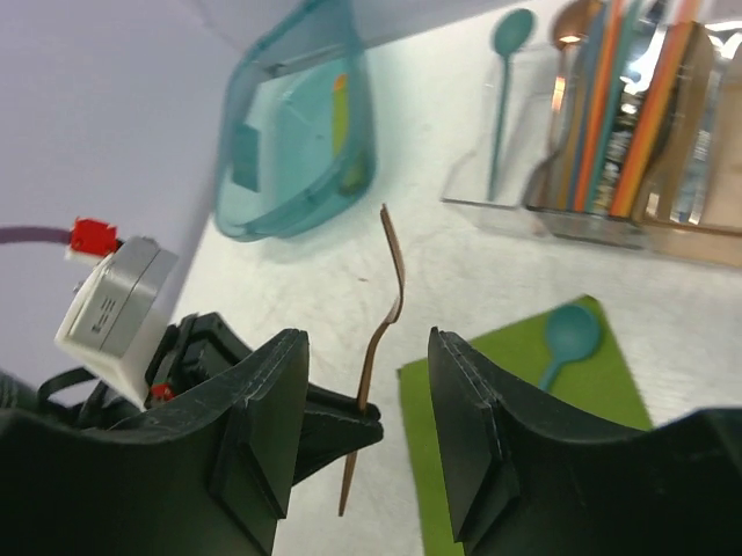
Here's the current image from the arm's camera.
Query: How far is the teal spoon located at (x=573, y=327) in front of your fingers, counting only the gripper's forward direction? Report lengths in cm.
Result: 11.8 cm.
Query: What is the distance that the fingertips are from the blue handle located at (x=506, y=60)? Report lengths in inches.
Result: 14.7 in.
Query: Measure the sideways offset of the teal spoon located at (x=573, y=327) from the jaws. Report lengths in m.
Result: Right by 0.163 m.
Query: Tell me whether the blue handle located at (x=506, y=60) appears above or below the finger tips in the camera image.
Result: Above.
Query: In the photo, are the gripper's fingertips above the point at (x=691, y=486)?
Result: Yes.
